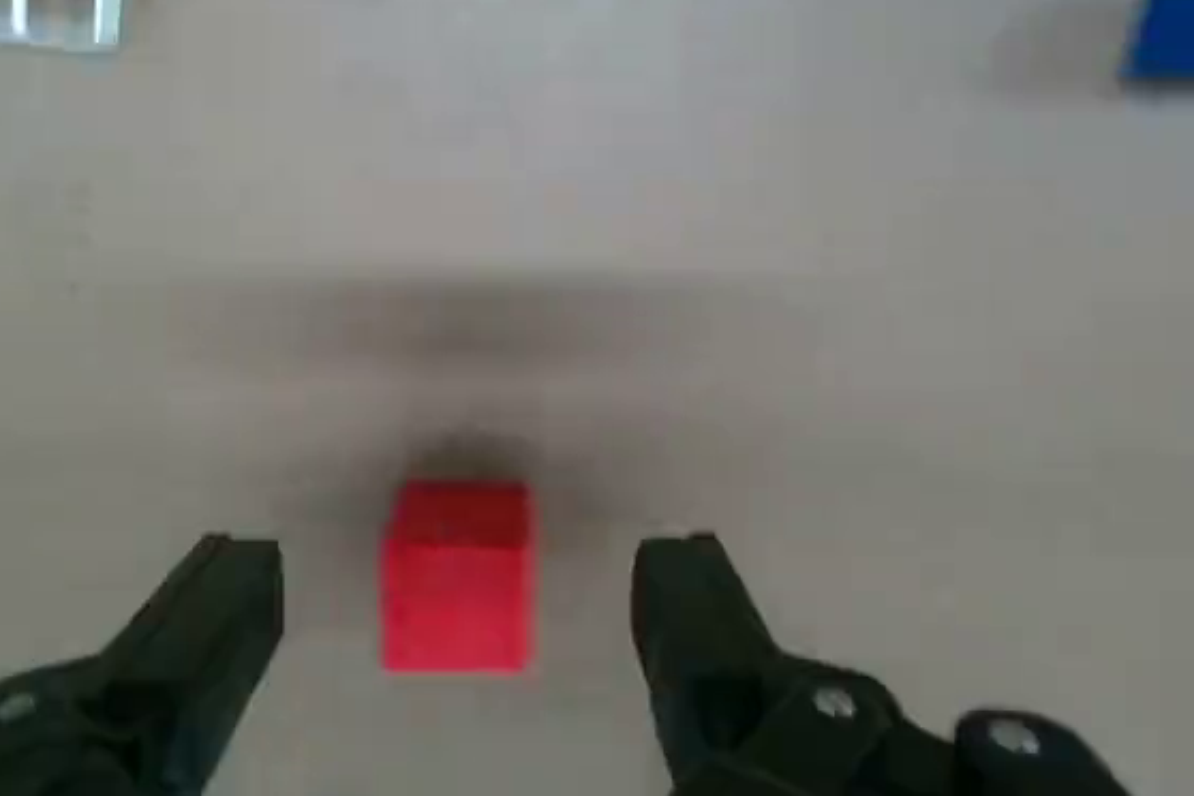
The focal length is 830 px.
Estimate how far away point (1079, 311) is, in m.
0.30
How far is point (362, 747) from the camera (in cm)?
32.5
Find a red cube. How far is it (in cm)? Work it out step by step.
Pixel: (458, 538)
Edge pixels: (457, 482), (457, 670)
Size in the image = 670 − 482 = 188 px
Actual size ≈ 6.3 cm
Depth = focal length × actual size / size in the image = 830 × 6.3 / 188 = 27.8 cm
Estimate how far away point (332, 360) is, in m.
0.30
